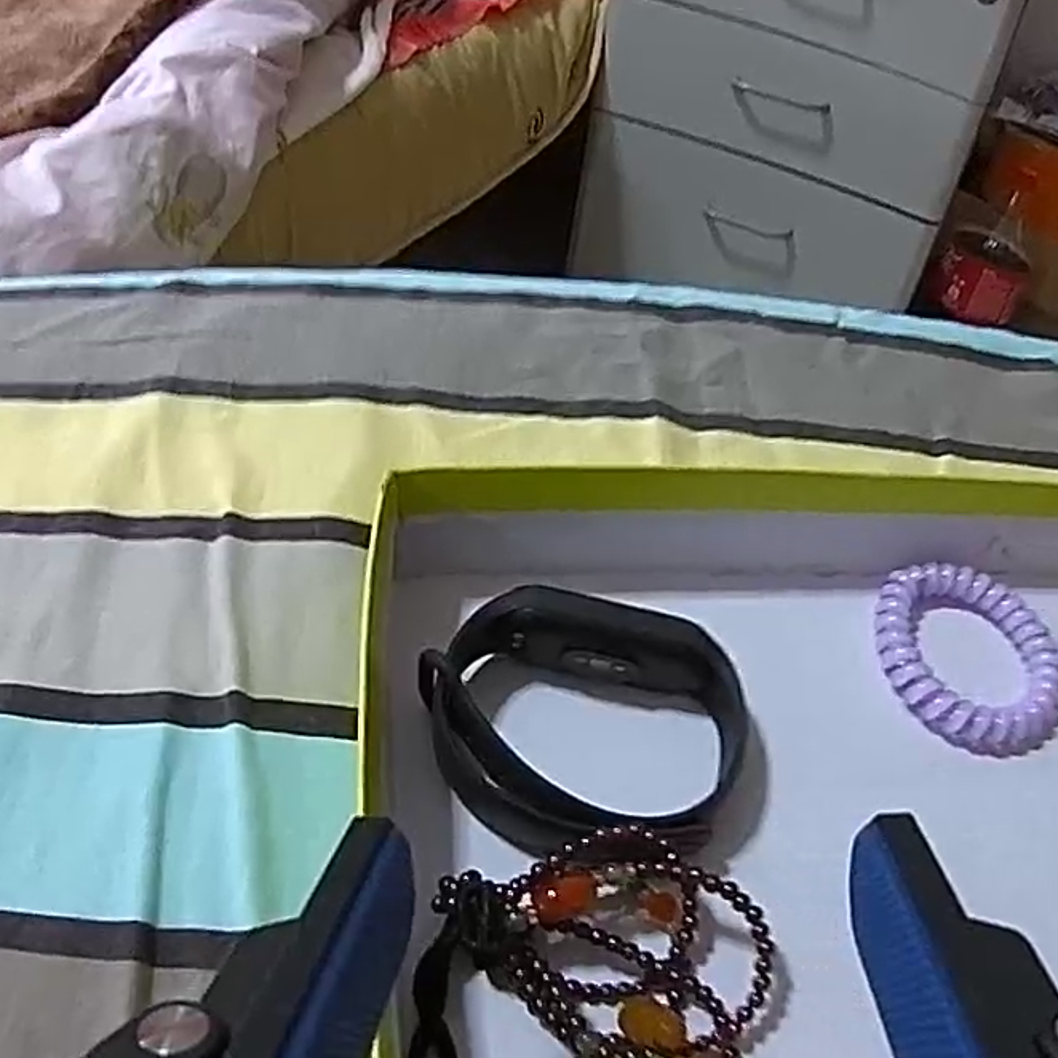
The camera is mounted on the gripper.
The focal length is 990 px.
> Can the hand, opened 3 cm, get around the black wristband at x=556, y=633?
Options: Yes | No
No
> depth from camera for the black wristband at x=556, y=633
Options: 94.5 cm | 43.8 cm | 20.3 cm | 9.4 cm
20.3 cm
